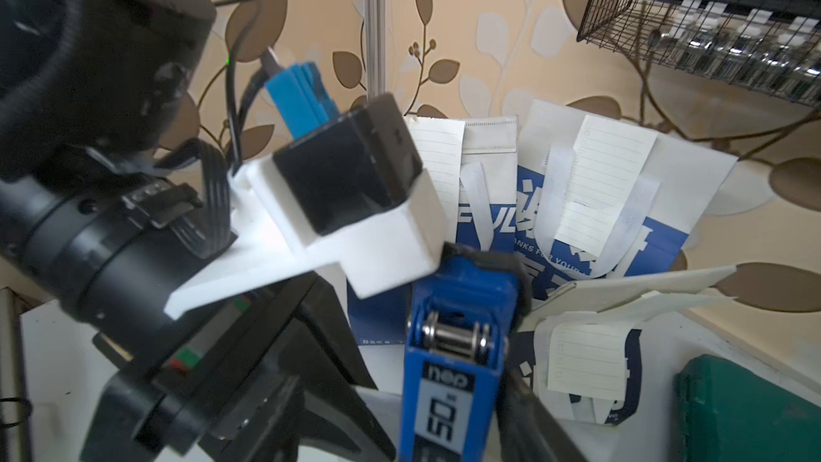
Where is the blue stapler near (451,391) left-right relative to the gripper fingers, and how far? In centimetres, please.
About 1.6 cm to the right.
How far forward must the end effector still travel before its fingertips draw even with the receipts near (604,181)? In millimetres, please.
It's 275 mm.
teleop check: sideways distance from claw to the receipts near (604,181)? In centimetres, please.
Probably 23.6 cm to the right.
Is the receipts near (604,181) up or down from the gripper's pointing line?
Move down.
